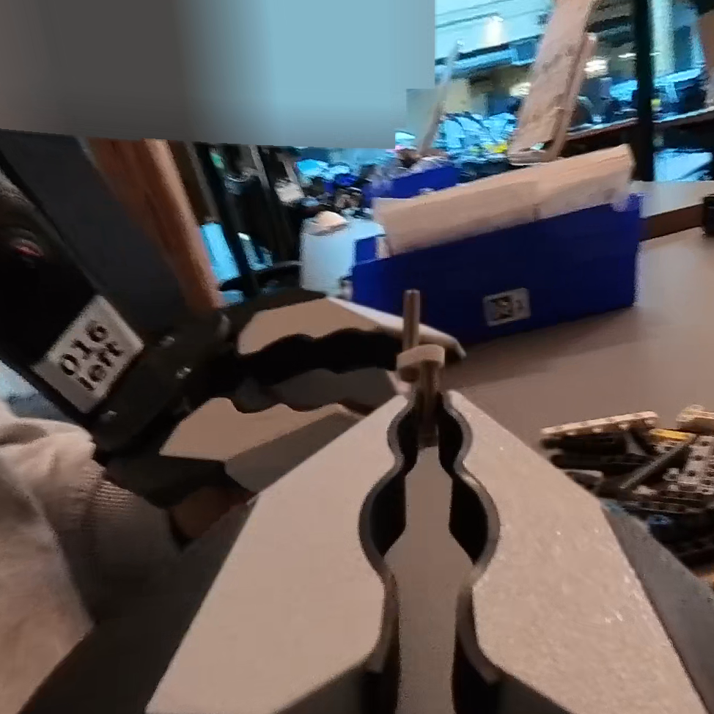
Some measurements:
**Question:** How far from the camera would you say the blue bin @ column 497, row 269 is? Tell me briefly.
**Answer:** About 56.0 cm from the camera.

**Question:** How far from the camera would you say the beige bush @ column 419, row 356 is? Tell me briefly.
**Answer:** About 15.5 cm from the camera.

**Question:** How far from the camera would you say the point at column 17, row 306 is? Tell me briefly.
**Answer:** About 22.7 cm from the camera.

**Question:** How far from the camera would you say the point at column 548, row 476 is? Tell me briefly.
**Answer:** About 9.7 cm from the camera.

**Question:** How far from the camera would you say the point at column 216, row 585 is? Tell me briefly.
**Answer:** About 8.0 cm from the camera.

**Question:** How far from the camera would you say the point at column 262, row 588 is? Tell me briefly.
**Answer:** About 7.8 cm from the camera.

